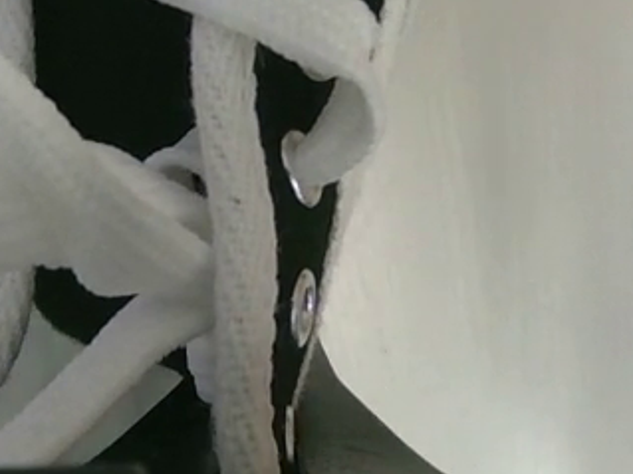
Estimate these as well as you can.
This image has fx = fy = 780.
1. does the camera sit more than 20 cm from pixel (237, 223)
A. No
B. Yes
A
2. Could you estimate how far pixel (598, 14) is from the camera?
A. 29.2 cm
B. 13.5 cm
A
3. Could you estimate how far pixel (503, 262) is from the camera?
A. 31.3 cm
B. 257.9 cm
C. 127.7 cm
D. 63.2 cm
A
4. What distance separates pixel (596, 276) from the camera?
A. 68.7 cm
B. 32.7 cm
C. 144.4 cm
B
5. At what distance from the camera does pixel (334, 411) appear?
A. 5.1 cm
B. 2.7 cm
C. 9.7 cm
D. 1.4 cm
C
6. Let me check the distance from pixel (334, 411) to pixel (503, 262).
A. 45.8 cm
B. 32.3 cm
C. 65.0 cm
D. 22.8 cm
D
